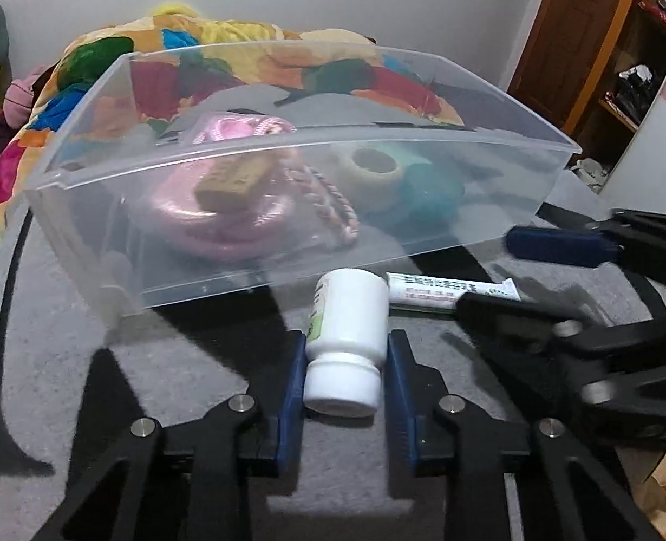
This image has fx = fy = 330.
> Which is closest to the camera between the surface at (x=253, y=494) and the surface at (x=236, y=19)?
The surface at (x=253, y=494), it seems.
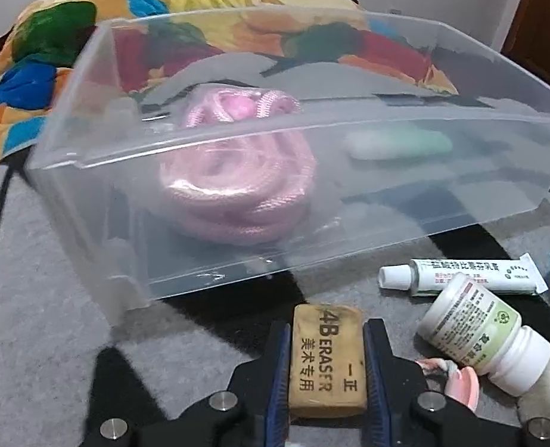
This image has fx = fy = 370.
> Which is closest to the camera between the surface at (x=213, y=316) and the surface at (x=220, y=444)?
The surface at (x=220, y=444), it seems.
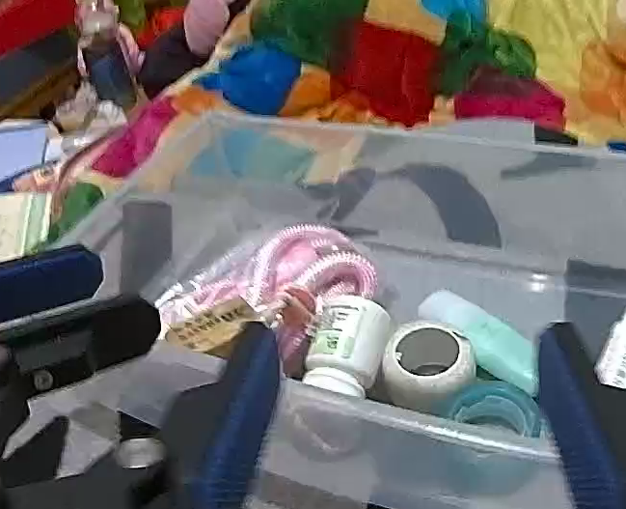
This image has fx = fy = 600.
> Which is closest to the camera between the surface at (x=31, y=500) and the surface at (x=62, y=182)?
The surface at (x=31, y=500), it seems.
